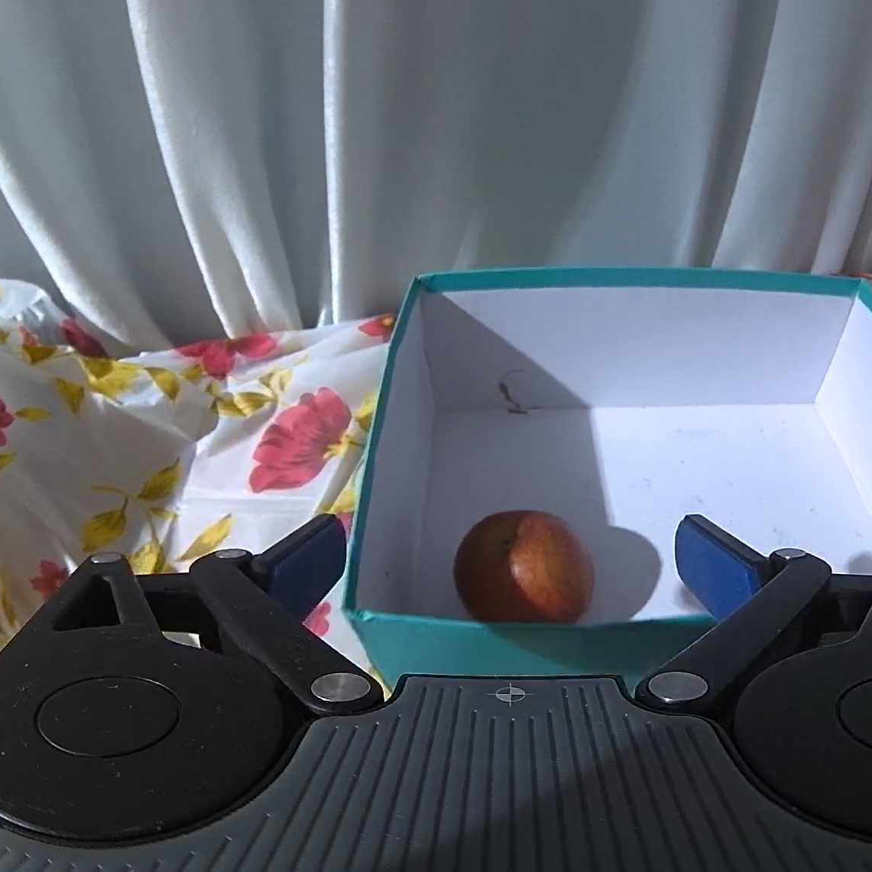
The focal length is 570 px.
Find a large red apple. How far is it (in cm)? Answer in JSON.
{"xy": [521, 566], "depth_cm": 23.6}
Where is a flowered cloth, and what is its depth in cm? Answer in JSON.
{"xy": [41, 452], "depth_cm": 27.7}
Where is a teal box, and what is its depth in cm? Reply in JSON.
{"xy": [619, 400], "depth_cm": 38.2}
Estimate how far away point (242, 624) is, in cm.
7.1
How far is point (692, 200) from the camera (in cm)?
45.6
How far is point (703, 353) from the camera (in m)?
0.354
